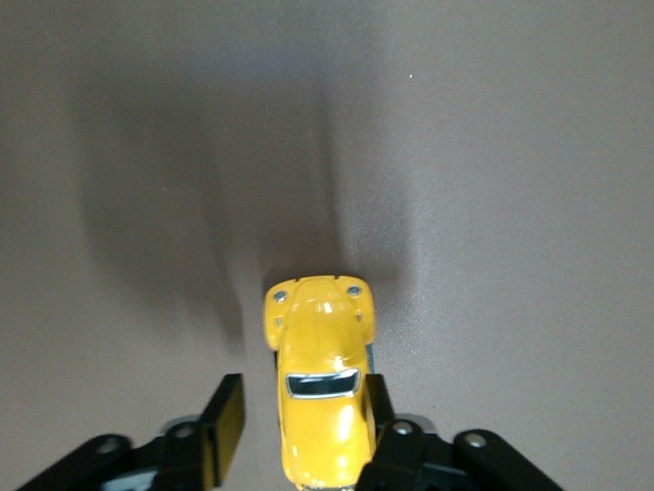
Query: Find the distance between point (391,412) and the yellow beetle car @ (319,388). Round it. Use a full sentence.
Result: The 3D distance between point (391,412) and the yellow beetle car @ (319,388) comes to 3 cm.
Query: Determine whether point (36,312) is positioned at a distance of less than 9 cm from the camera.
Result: no
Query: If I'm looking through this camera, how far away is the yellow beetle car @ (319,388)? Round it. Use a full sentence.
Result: As far as I can tell, the yellow beetle car @ (319,388) is 15 cm from the camera.
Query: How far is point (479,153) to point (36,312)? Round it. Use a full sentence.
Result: Point (36,312) lies at a distance from point (479,153) of about 21 cm.
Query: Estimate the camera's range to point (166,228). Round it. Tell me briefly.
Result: The distance from the camera to point (166,228) is 17 cm.
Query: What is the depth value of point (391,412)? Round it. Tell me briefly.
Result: In camera coordinates, point (391,412) has a depth of 13 cm.
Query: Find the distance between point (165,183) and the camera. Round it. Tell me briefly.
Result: The camera is separated from point (165,183) by 17 cm.
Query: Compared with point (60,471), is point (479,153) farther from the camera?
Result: yes
